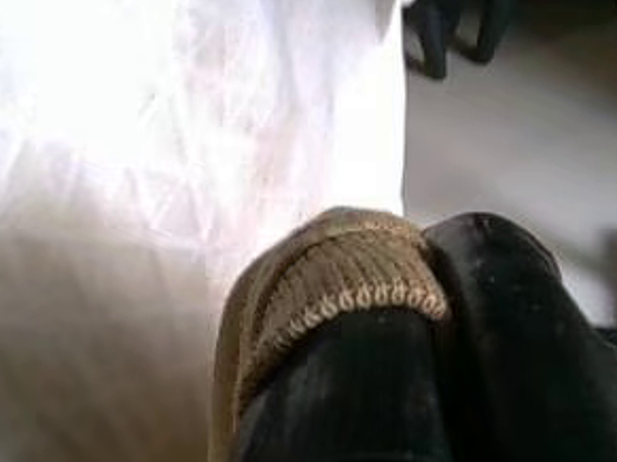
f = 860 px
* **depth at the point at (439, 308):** 7.0 cm.
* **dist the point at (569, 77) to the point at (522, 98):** 6.3 cm.
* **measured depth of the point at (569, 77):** 98.1 cm.
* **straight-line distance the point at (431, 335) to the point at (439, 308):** 0.3 cm.
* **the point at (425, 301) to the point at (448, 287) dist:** 0.5 cm.
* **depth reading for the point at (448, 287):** 7.4 cm.
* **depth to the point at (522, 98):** 96.7 cm.
